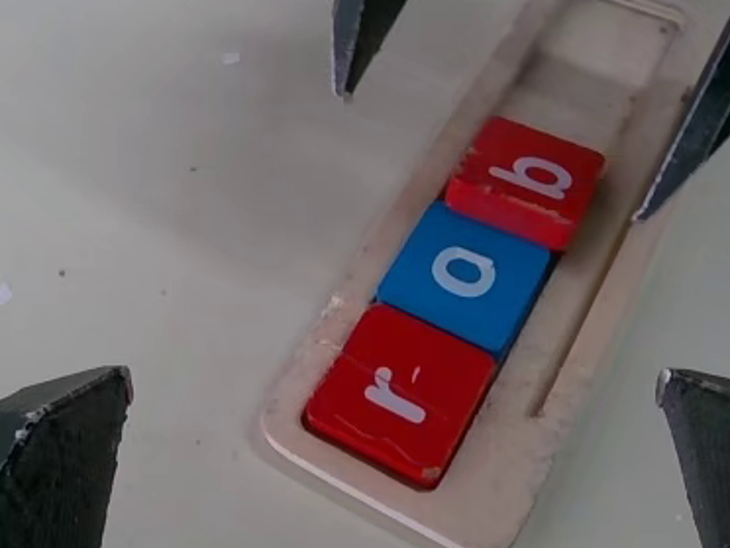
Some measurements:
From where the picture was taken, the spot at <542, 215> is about 7.2 inches away.
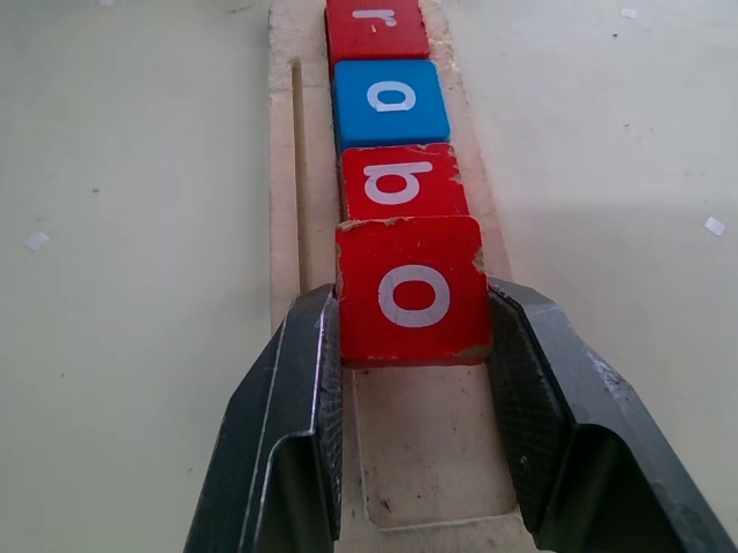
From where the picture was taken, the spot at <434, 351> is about 3.3 inches away.
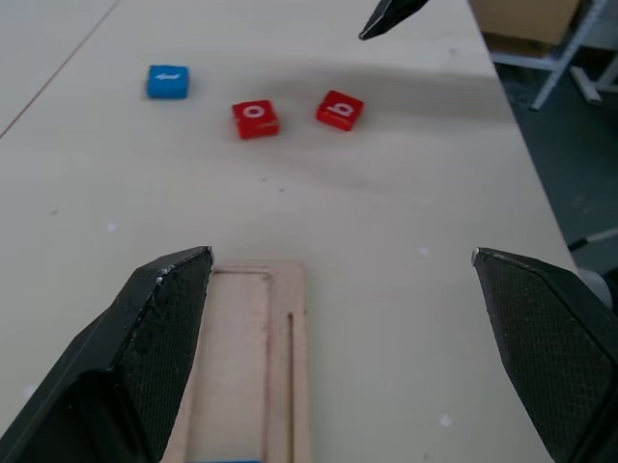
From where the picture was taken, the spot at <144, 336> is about 2.6 inches away.
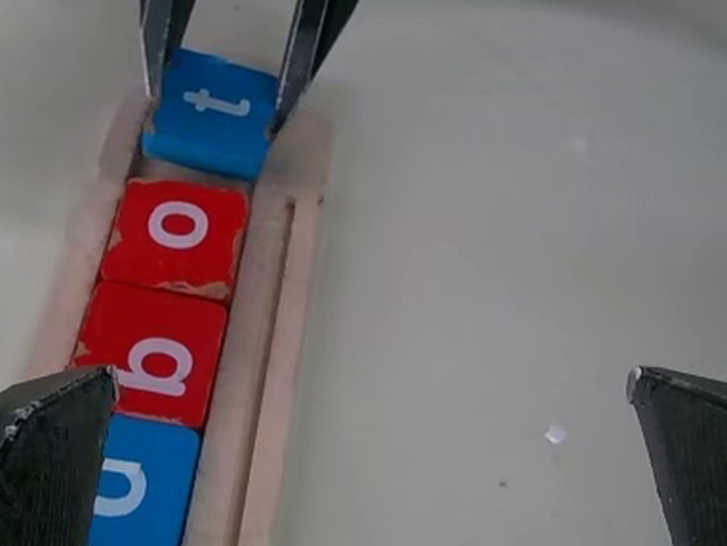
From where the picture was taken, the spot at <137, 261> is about 7.1 inches away.
